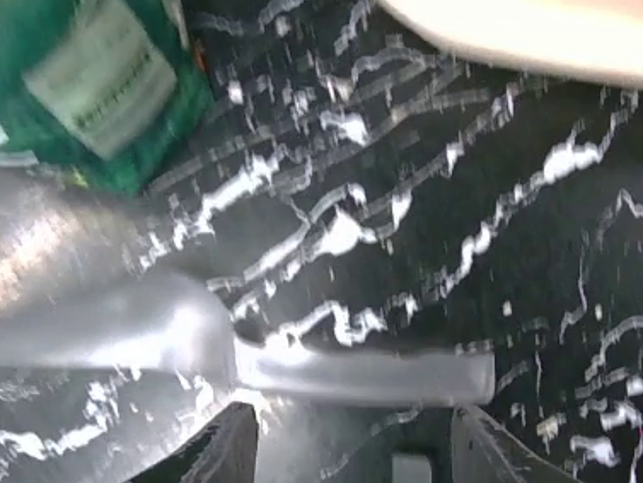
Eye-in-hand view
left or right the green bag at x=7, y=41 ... left
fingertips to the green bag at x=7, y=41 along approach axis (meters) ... 0.103
